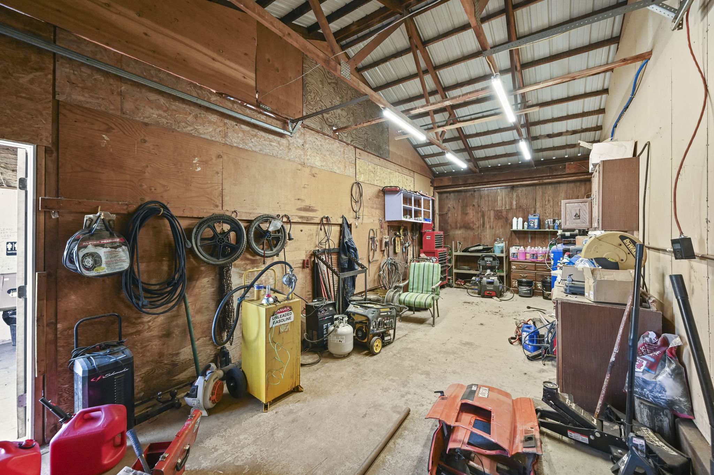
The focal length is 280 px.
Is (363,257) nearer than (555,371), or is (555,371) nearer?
(555,371)

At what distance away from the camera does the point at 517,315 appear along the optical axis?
5.34m

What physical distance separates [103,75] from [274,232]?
2.20 m

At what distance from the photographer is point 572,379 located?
94.3 inches

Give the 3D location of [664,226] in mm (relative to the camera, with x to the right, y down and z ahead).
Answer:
(2524, -89, 2262)

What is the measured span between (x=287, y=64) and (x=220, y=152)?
1.85m

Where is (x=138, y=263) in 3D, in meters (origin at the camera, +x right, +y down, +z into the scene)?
(-1.93, 0.23, 2.43)

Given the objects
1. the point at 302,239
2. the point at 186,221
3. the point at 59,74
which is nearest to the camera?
the point at 59,74

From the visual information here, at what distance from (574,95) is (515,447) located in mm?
6509

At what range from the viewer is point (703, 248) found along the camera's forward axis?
159 centimetres

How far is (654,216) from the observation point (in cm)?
250

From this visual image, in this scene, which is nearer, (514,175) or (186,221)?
(186,221)

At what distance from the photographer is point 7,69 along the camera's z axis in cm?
196

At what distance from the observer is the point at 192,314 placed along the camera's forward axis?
2980mm

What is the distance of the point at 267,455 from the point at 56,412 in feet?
4.72

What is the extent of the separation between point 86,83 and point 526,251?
27.7 feet

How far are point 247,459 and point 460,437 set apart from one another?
1.48 m

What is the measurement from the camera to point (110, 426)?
1763mm

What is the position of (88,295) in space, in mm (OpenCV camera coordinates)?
(-2246, 481, 2303)

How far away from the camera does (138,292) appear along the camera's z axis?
2.55 m

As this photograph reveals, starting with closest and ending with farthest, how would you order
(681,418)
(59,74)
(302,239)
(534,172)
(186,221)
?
(681,418)
(59,74)
(186,221)
(302,239)
(534,172)

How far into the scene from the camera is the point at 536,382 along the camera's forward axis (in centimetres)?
290

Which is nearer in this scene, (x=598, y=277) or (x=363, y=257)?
(x=598, y=277)
